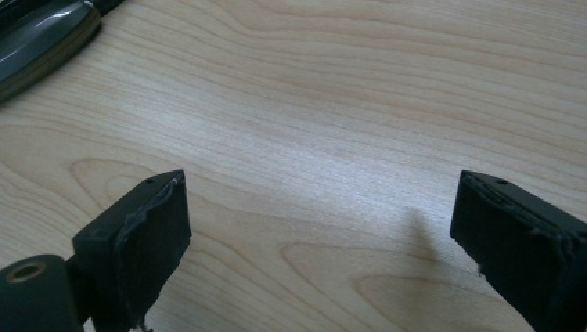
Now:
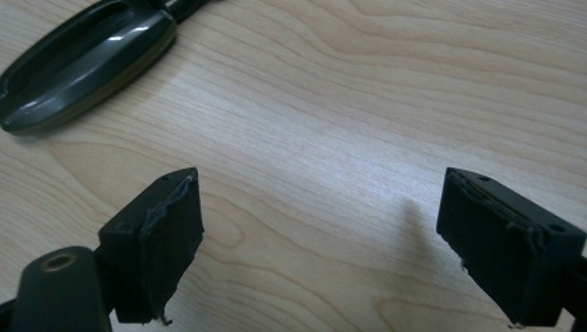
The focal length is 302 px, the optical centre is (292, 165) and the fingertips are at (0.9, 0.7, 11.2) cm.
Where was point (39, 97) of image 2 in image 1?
out of view
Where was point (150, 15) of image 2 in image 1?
[70, 3]
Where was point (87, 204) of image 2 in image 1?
[9, 182]
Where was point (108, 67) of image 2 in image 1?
[27, 51]
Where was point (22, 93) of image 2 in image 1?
out of view
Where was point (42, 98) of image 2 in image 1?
out of view
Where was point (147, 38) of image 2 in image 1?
[66, 23]
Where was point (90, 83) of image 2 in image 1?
[9, 67]
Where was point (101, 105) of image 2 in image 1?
[25, 91]
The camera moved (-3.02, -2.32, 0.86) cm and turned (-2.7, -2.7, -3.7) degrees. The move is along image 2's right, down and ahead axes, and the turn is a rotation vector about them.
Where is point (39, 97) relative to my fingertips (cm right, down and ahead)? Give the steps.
Same point in image 1: out of view, so can't triangulate
Depth by eye ≈ 12.9 cm
Right of the camera ≈ -11.0 cm
Down from the camera ≈ -2.9 cm
From the fingertips = (right, down, depth) − fingertips = (-11.0, -2.9, 12.9) − (0.9, 0.7, 11.2) = (-11.9, -3.6, 1.7) cm
Is that point where the fingertips would close? no
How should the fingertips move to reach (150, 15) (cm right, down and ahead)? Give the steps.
Same point in image 1: (70, 3)
Lens distortion: small
Without the rotation = (70, 3) rotated by (2.7, 2.7, 3.7) degrees = (97, -24)
Parallax in x = 97 − 150 = -53 px
Pixels from centre = 97 − 292 = -195 px
Depth = (focal length × move right − pixels from centre × move ahead) / parallax = (302 × (-3.02) − (-195) × 0.86) / (-53) = (-912.04 − (-167.7)) / (-53) = -744.34 / (-53) = 14.0 cm
Right of the camera = (x − centre x) × depth / focal length = (150 − 292) × 14.0 / 302 = -6.6 cm
Down from the camera = (y − centre y) × depth / focal length = (15 − 165) × 14.0 / 302 = -7.0 cm
From the fingertips = (right, down, depth) − fingertips = (-6.6, -7.0, 14.0) − (0.9, 0.7, 11.2) = (-7.5, -7.7, 2.8) cm
Is that point where the fingertips would close? no
